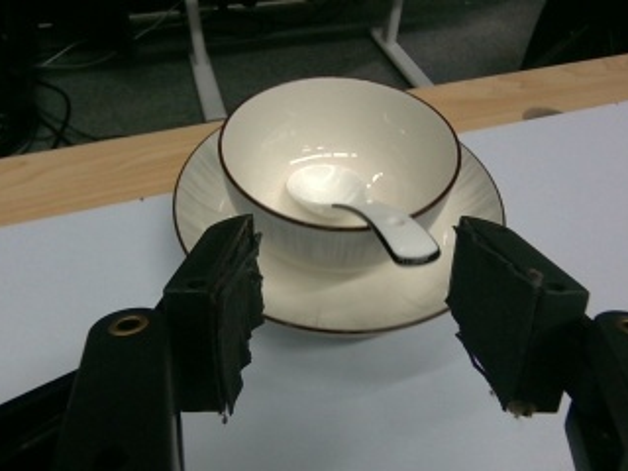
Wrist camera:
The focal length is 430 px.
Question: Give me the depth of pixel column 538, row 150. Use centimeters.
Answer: About 31.8 cm from the camera.

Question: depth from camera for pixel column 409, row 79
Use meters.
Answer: I'd say 1.513 m.

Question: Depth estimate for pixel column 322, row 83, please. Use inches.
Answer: Approximately 9.2 in.

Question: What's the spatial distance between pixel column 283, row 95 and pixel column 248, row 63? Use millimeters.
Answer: It comes to 1482 mm.

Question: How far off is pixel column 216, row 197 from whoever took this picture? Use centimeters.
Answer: It's roughly 24.5 cm from the lens.

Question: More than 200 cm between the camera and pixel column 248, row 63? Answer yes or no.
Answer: no

